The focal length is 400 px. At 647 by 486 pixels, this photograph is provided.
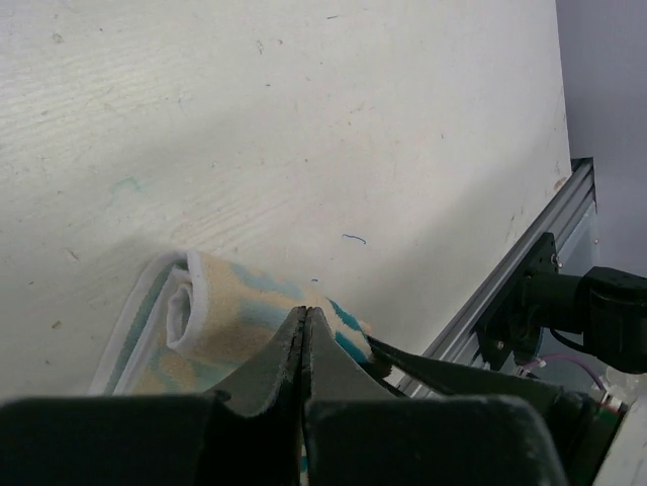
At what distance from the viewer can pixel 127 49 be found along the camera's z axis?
173mm

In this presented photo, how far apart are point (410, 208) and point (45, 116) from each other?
0.801 feet

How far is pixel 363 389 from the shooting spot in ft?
0.245

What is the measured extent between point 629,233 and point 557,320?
13.19 inches

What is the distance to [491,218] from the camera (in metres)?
0.417

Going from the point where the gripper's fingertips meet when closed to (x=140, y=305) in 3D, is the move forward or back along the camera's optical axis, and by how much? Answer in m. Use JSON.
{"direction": "forward", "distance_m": 0.037}

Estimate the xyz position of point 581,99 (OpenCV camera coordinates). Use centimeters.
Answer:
(37.0, -21.5, 57.2)

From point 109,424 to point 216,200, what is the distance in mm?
185

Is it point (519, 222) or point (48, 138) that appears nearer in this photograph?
point (48, 138)

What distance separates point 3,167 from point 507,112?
1.426 feet

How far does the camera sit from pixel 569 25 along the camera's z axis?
53.3 cm

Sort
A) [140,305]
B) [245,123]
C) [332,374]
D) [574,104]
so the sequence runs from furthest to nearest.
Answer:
[574,104], [245,123], [140,305], [332,374]

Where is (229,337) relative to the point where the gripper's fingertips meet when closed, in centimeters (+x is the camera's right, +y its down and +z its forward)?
(-3.8, 1.7, 3.1)

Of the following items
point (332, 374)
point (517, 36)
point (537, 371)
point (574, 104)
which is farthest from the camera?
point (574, 104)

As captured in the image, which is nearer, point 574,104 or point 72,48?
point 72,48

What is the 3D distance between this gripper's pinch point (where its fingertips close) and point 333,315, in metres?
0.065

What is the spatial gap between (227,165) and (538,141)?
42.4 cm

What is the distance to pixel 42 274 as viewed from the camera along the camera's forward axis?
159 mm

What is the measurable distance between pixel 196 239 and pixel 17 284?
7.5 centimetres

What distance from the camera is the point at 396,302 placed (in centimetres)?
31.7

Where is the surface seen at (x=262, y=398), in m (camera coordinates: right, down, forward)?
(-0.012, 0.027, 0.070)

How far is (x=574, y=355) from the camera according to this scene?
607mm

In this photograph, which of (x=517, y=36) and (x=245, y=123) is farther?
(x=517, y=36)

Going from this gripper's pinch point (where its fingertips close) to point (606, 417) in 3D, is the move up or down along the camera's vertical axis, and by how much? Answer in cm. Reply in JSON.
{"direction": "down", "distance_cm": 3.5}

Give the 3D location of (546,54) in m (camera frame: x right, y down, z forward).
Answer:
(0.266, -0.236, 0.479)

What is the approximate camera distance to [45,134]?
0.156 metres

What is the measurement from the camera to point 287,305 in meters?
0.197
